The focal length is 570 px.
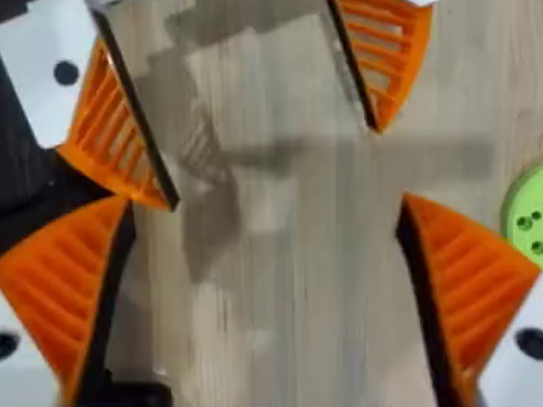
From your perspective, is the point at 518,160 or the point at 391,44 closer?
the point at 391,44

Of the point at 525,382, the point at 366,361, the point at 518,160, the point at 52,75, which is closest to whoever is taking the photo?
the point at 525,382

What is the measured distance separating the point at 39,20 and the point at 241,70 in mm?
197

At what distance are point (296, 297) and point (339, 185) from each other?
91mm

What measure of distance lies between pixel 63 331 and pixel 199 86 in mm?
309

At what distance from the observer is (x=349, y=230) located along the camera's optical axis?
0.416 meters

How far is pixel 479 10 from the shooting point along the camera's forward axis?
0.382 m

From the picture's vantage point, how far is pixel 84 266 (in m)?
0.143

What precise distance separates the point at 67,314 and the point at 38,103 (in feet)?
0.431

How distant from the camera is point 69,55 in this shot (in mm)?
227

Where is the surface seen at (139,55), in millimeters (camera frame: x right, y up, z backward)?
(-97, 109, -412)

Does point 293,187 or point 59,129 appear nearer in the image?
point 59,129

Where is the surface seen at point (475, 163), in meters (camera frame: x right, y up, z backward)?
(0.141, 0.028, -0.398)

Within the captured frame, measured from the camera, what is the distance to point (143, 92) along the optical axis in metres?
0.416

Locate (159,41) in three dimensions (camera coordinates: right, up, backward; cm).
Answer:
(-8.1, 11.8, -40.9)

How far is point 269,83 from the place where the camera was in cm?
40.5

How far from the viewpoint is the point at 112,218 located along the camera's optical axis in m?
0.163

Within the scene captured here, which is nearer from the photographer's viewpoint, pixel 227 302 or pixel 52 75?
pixel 52 75

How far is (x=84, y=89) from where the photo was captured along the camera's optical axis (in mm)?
231

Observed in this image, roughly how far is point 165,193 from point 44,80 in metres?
0.068

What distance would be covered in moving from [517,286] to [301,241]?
0.942 feet

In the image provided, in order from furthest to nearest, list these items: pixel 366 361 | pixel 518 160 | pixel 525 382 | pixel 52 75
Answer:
1. pixel 366 361
2. pixel 518 160
3. pixel 52 75
4. pixel 525 382

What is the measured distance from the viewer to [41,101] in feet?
0.753
